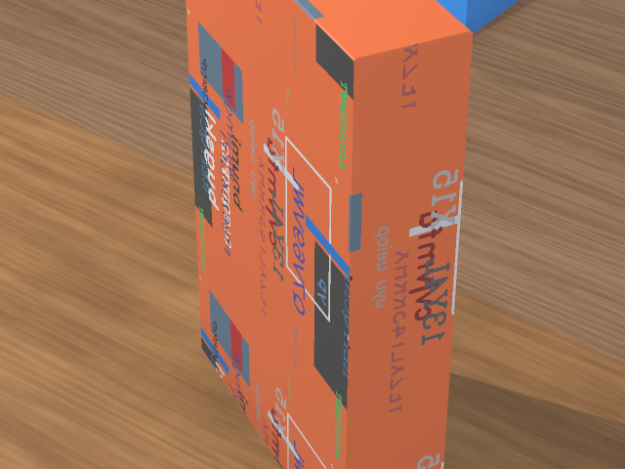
(1) In the actual world, pixel (190, 250) is how far from pixel (446, 392)? Round it. Tell me briefly.
Solution: Around 30 centimetres.
(2) What's the camera depth reading for pixel (470, 310)? Round it. Tell me briefly.
Solution: I'd say 101 centimetres.
(3) What's the as-the-crow-flies distance from pixel (325, 194) to pixel (184, 149)? Round it. Tell me briefly.
Solution: Around 167 centimetres, point to point.
(4) Is pixel (325, 194) set back farther from the camera than pixel (71, 433)?
Solution: no
